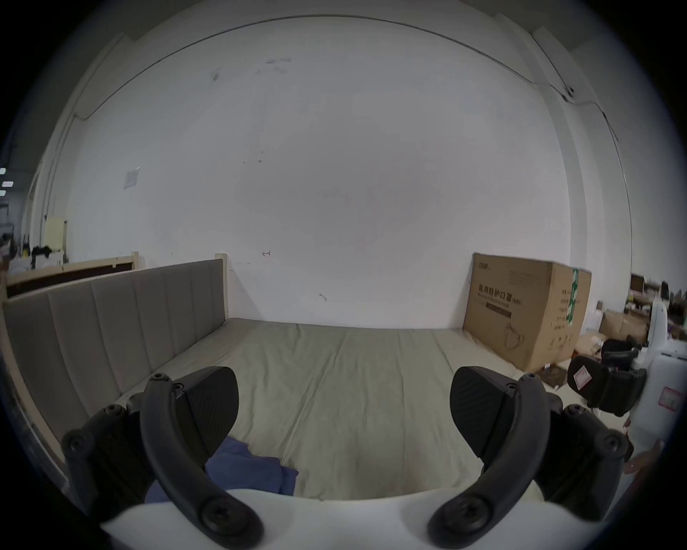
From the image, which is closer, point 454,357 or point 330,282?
point 454,357

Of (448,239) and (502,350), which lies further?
(448,239)

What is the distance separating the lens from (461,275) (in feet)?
3.738

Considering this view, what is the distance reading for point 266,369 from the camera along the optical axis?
0.645 m

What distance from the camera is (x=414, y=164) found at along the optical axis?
1.027 meters

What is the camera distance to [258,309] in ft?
3.682

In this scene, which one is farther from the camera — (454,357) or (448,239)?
(448,239)

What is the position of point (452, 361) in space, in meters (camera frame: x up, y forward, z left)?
(-0.375, 0.767, -0.478)

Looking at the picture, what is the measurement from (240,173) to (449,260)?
4.437ft

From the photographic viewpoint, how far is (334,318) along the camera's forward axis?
1.143m

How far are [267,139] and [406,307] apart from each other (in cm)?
130.0

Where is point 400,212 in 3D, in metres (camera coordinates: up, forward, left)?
(0.351, 1.071, -0.318)

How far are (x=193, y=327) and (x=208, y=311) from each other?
0.150m

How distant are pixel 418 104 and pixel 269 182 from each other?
107.3 centimetres

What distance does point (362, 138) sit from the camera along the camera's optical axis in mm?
997

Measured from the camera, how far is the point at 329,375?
0.661 m

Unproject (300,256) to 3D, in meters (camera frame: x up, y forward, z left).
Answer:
(0.106, 1.089, 0.238)

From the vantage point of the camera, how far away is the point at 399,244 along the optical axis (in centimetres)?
109.7

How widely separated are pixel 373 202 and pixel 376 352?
0.765 m

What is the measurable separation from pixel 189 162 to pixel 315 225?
39.78 inches

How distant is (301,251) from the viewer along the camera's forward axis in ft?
3.561
